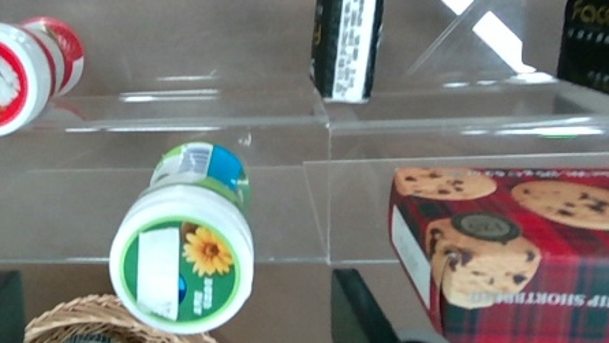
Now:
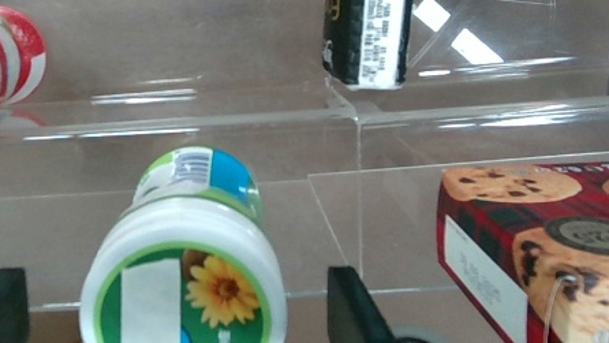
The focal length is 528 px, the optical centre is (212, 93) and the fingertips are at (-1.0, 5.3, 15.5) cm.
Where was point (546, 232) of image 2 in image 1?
[451, 223]
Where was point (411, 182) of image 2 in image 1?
[376, 175]
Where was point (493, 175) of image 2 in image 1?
[433, 175]
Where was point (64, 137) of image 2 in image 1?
[98, 130]
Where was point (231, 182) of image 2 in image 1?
[224, 174]
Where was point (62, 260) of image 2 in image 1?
[95, 223]
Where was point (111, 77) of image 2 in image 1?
[136, 77]
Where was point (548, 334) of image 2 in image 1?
[439, 293]
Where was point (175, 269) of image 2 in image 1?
[175, 235]
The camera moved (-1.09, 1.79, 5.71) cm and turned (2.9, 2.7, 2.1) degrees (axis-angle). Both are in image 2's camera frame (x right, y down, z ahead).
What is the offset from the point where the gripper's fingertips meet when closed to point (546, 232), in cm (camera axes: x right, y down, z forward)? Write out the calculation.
Match in image 1: (451, 223)
Lens distortion: small
With the camera's turn undone = (451, 223) rotated by (-2.9, -2.7, -2.1) degrees = (430, 240)
Shift in x = 430 − 546 = -116 px
Pixels from centre = 430 − 212 = 218 px
Depth = (focal length × move right − pixels from centre × move ahead) ÷ shift = (528 × (-1.09) − 218 × 5.71) ÷ (-116) = (-575.52 − 1244.78) ÷ (-116) = -1820.3 ÷ (-116) = 15.7 cm
Right of the camera ≈ 10.1 cm
Down from the camera ≈ 4.2 cm
From the fingertips = (right, down, depth) − fingertips = (10.1, 4.2, 15.7) − (-1.0, 5.3, 15.5) = (11.1, -1.1, 0.2) cm
Would closing now pinch that exact spot? no
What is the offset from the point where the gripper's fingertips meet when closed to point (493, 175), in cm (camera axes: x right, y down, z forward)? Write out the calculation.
Match in image 1: (433, 175)
Lens distortion: small
With the camera's turn undone = (433, 175) rotated by (-2.9, -2.7, -2.1) degrees = (409, 193)
Shift in x = 409 − 493 = -84 px
Pixels from centre = 409 − 212 = 197 px
Depth = (focal length × move right − pixels from centre × move ahead) ÷ shift = (528 × (-1.09) − 197 × 5.71) ÷ (-84) = (-575.52 − 1124.87) ÷ (-84) = -1700.39 ÷ (-84) = 20.2 cm
Right of the camera ≈ 10.9 cm
Down from the camera ≈ 3.2 cm
From the fingertips = (right, down, depth) − fingertips = (10.9, 3.2, 20.2) − (-1.0, 5.3, 15.5) = (11.9, -2.1, 4.7) cm
Would closing now pinch that exact spot? no
